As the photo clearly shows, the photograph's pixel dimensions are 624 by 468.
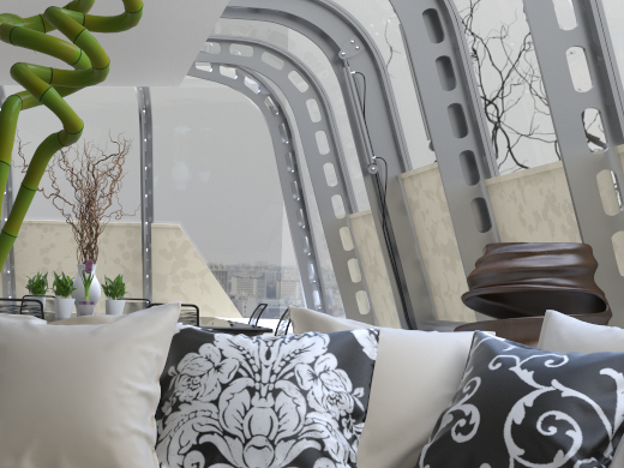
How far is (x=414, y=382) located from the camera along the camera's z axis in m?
2.76

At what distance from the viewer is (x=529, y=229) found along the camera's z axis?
6.21 meters

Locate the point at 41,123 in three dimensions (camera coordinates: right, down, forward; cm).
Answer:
(-288, -119, 1119)

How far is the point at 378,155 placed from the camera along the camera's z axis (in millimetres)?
8058

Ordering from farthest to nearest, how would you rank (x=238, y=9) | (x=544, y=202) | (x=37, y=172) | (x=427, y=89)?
1. (x=238, y=9)
2. (x=427, y=89)
3. (x=544, y=202)
4. (x=37, y=172)

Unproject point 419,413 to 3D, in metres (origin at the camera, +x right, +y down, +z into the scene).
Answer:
(0.27, 0.45, 2.71)

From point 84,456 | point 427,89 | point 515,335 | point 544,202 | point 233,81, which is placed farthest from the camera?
point 233,81

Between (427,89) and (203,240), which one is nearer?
(427,89)

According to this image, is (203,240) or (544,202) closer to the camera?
(544,202)

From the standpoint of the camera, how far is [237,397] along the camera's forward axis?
251cm

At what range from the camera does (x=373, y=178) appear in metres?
8.12

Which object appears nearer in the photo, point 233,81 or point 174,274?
point 233,81

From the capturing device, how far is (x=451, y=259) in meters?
7.48

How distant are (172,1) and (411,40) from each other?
1.61 m

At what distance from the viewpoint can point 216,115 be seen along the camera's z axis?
11.1 metres

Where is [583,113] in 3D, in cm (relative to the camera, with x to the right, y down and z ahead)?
(133, -59, 547)

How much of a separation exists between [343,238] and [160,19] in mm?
3216

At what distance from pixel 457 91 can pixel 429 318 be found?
2067mm

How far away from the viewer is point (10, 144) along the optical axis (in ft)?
3.77

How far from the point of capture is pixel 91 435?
2.38m

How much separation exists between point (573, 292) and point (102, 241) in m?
7.95

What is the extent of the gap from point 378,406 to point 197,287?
8922 millimetres

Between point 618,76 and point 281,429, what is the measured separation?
10.6ft
